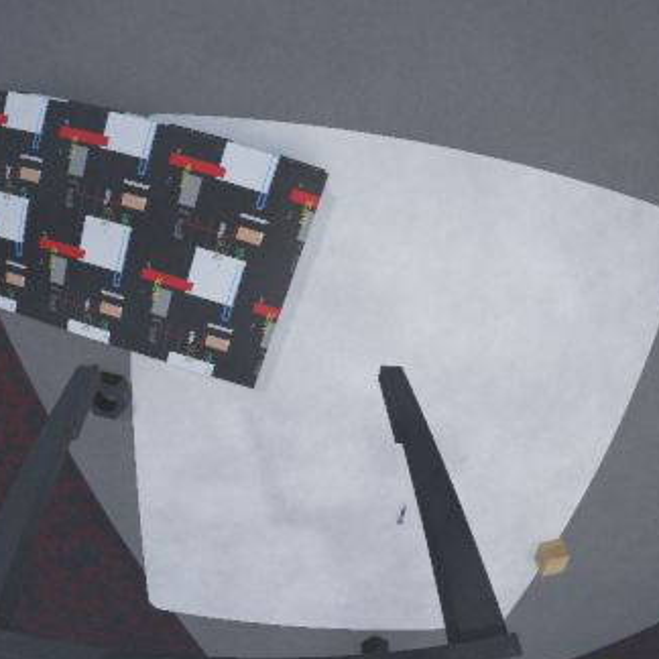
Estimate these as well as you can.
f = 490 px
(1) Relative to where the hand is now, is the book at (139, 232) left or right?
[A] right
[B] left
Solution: [B]
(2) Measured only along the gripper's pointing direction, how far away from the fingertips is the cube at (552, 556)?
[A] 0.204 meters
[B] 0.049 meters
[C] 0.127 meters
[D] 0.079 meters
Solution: [D]
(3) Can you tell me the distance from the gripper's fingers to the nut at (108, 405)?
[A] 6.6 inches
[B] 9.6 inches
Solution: [B]
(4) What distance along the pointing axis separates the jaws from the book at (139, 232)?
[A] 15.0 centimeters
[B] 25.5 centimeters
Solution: [A]
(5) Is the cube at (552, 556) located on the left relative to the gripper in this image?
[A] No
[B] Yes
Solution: [A]
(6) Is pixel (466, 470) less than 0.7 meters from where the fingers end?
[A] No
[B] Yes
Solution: [B]
